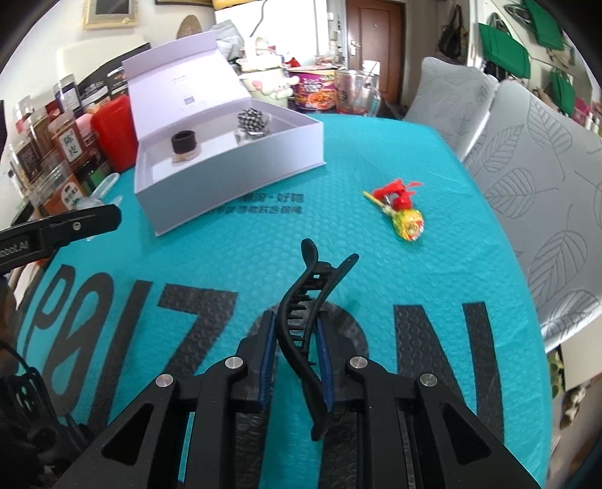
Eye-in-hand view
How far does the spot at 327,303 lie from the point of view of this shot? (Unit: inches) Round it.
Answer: 6 in.
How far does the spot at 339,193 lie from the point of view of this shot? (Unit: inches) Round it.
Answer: 9 in.
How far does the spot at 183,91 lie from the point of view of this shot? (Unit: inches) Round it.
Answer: 13 in.
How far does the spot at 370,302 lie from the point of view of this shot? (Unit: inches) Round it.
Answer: 6 in.
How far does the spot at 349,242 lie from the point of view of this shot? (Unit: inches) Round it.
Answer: 8 in.
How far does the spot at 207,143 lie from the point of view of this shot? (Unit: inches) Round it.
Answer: 14 in.
